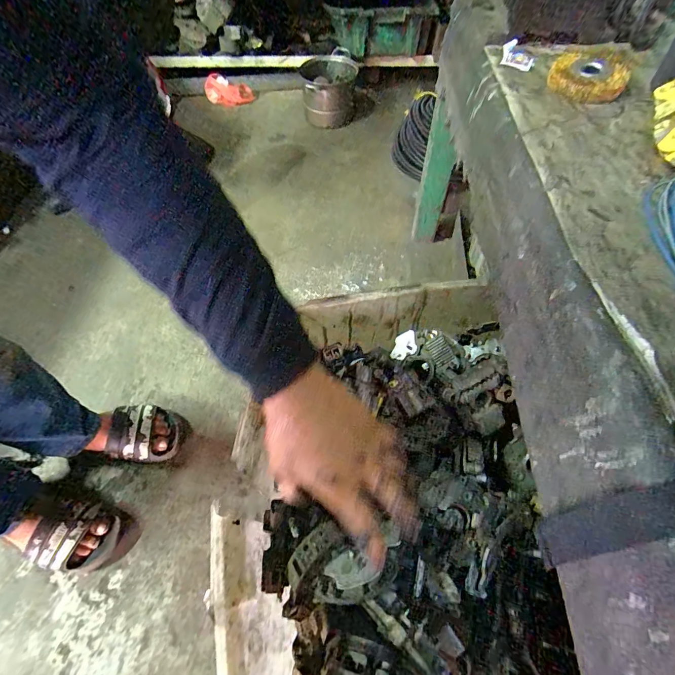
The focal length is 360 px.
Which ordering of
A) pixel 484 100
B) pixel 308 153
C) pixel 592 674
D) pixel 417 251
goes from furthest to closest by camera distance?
pixel 308 153, pixel 417 251, pixel 484 100, pixel 592 674

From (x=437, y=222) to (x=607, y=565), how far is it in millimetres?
954

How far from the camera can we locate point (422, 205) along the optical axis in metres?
1.06

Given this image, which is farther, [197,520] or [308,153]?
[308,153]

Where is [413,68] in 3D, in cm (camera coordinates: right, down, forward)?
(30.4, -107.9, 146.1)

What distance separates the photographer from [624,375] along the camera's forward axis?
0.938ft

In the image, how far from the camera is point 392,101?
4.419ft

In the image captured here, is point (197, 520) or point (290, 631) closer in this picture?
point (290, 631)

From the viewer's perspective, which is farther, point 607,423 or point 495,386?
point 495,386

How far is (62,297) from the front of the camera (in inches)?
43.60

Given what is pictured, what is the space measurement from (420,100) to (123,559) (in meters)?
1.47

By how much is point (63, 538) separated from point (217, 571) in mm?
556

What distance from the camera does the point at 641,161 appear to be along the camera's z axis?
0.43 metres

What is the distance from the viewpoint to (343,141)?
1457 millimetres

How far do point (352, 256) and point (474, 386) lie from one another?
2.439 feet

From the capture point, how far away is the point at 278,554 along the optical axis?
0.37 metres

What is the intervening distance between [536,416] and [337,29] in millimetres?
1938

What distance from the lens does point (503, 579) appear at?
40.2 centimetres

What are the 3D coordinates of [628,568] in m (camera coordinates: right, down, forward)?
(0.202, 0.161, 0.253)

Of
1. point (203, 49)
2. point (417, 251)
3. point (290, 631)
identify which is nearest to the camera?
point (290, 631)

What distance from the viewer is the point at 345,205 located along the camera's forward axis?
1284mm

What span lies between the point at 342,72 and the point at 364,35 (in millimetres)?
313

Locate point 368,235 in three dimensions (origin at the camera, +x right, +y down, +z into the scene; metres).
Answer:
(0.099, -0.327, 1.174)
